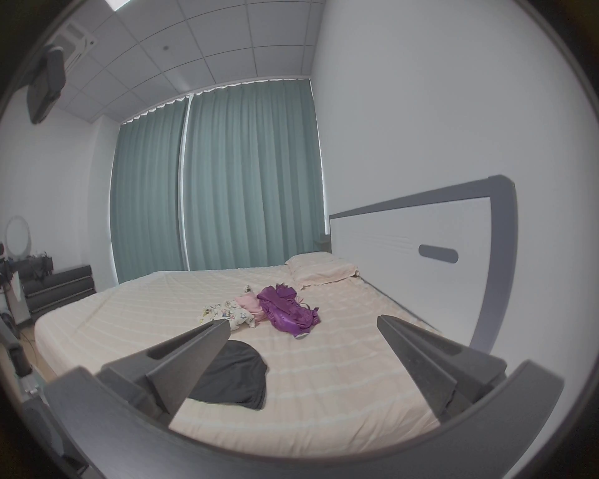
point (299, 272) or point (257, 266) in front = Point (299, 272).
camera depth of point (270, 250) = 1.9 metres.
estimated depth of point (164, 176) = 1.7 metres.
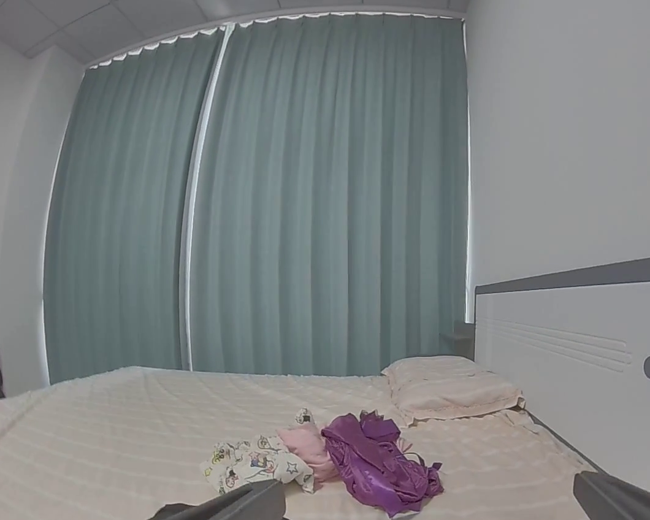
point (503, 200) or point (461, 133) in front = Point (503, 200).
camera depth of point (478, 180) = 1.6 metres.
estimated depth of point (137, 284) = 2.2 metres.
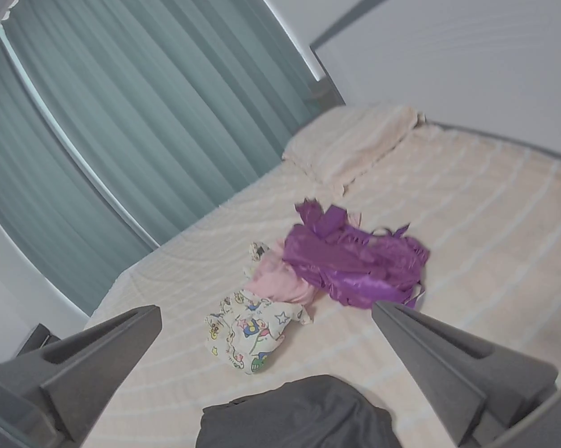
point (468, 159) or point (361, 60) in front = Point (468, 159).
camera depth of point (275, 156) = 1.6 metres.
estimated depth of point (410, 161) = 0.6 metres.
